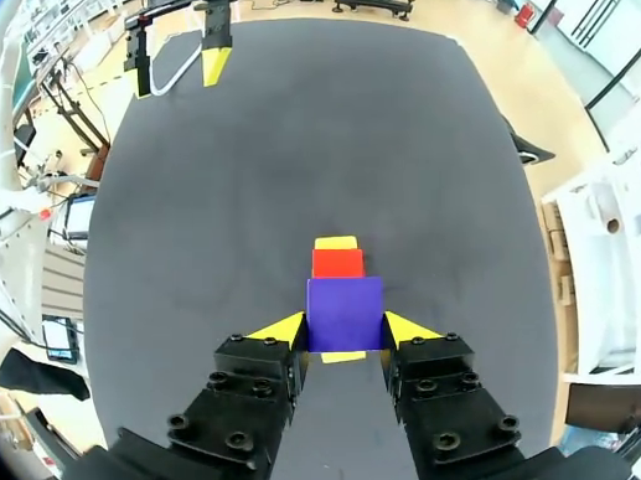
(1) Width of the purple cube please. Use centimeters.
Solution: 3.3 centimetres
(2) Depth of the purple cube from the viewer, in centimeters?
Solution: 10.7 centimetres
